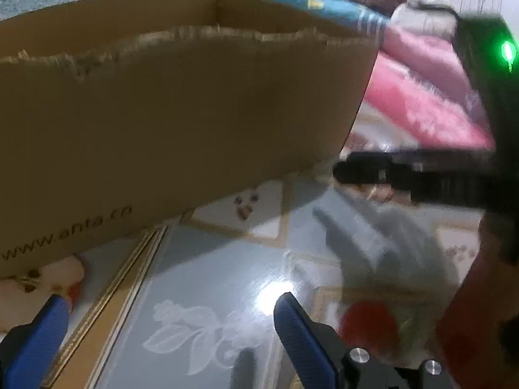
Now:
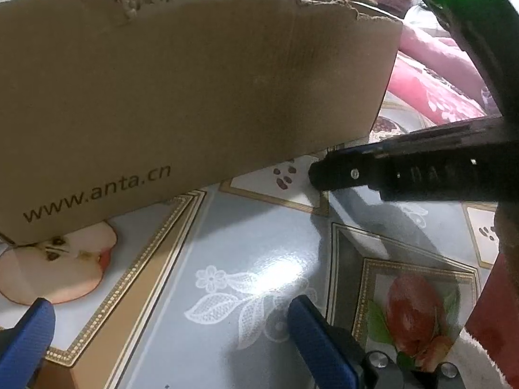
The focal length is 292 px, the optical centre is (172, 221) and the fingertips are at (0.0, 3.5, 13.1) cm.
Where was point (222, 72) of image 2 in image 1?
[179, 118]
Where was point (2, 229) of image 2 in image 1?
out of view
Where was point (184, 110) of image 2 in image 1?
[141, 155]
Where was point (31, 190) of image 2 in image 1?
[6, 235]
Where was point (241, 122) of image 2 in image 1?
[201, 160]
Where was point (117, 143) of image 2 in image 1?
[79, 190]
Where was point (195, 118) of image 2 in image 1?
[154, 161]
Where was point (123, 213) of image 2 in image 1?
[91, 248]
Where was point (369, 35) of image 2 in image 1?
[340, 62]
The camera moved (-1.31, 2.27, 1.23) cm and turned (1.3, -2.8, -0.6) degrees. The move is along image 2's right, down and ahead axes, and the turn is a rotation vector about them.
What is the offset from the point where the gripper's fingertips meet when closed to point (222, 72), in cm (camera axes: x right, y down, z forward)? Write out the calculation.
Match in image 1: (179, 118)
Lens distortion: too large to triangulate
Depth ≈ 11.6 cm
Right of the camera ≈ 2.2 cm
Down from the camera ≈ -6.6 cm
Offset = (right, down, depth) − fingertips = (2.2, -6.6, 11.6) − (0.0, 3.5, 13.1) = (2.2, -10.1, -1.5) cm
Would closing now pinch that exact spot? no
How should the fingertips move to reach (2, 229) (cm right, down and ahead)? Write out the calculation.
Match in image 1: out of view, so can't triangulate
Depth ≈ 12.6 cm
Right of the camera ≈ -8.4 cm
Down from the camera ≈ 0.4 cm
Offset = (right, down, depth) − fingertips = (-8.4, 0.4, 12.6) − (0.0, 3.5, 13.1) = (-8.4, -3.1, -0.5) cm
Would closing now pinch that exact spot? no
